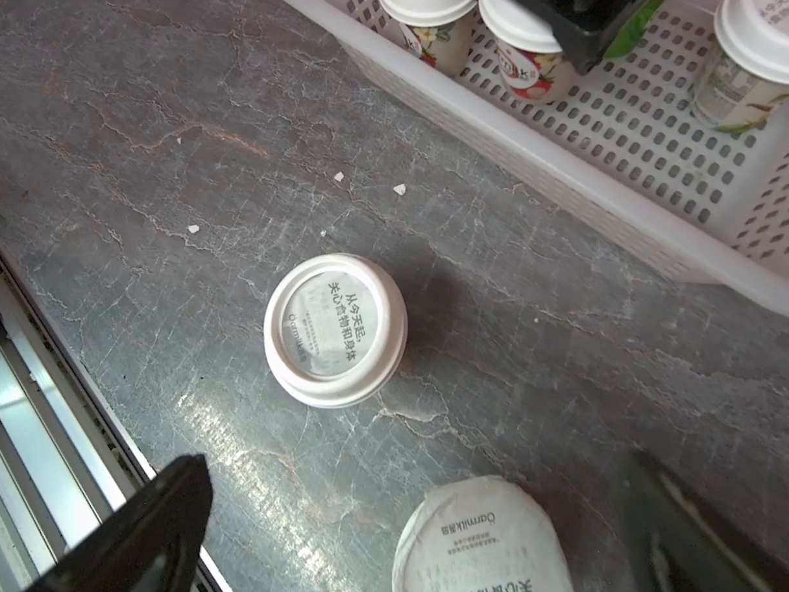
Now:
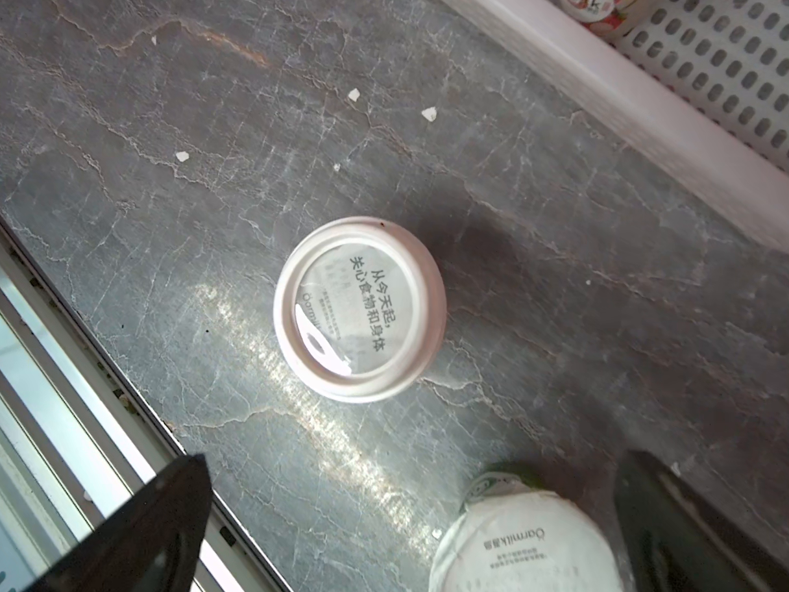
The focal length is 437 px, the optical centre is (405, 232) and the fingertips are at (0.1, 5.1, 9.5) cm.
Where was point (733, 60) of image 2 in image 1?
[633, 142]
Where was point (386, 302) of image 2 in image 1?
[358, 320]
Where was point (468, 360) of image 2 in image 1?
[435, 394]
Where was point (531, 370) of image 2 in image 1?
[492, 401]
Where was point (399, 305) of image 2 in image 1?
[368, 322]
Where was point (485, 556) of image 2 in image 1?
[442, 541]
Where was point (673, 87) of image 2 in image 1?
[590, 162]
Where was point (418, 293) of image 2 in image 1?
[383, 308]
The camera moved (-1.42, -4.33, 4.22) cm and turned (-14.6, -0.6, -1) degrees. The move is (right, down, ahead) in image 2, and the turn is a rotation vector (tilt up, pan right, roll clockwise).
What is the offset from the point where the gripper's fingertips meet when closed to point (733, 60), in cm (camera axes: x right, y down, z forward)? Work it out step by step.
Same point in image 1: (633, 142)
Lens distortion: small
With the camera's turn undone = (633, 142) rotated by (14.6, 0.6, 1) degrees = (663, 20)
Shift in x = 663 - 733 = -70 px
Pixels from centre = 663 - 405 = 258 px
Depth = (focal length * move right - pixels from centre * move ahead) / shift = (437 * (-1.42) - 258 * 4.22) / (-70) = (-620.54 - 1088.76) / (-70) = -1709.3 / (-70) = 24.4 cm
Right of the camera ~ 18.3 cm
Down from the camera ~ -8.9 cm
From the fingertips = (right, down, depth) - fingertips = (18.3, -8.9, 24.4) - (0.1, 5.1, 9.5) = (18.2, -14.0, 14.9) cm
Would the fingertips close on that exact spot? no
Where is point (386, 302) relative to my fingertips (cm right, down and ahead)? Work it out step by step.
Same point in image 1: (358, 320)
Lens distortion: small
With the camera's turn undone = (358, 320) rotated by (14.6, 0.6, 1) degrees = (363, 207)
Shift in y = 207 - 302 = -95 px
Pixels from centre = 207 - 232 = -25 px
Depth = (focal length * move down - pixels from centre * move ahead) / shift = (437 * (-4.33) - (-25) * 4.22) / (-95) = (-1892.21 - (-105.5)) / (-95) = -1786.71 / (-95) = 18.8 cm
Right of the camera ~ -0.8 cm
Down from the camera ~ 2.8 cm
From the fingertips = (right, down, depth) - fingertips = (-0.8, 2.8, 18.8) - (0.1, 5.1, 9.5) = (-0.9, -2.3, 9.3) cm
Would the fingertips close on that exact spot? no
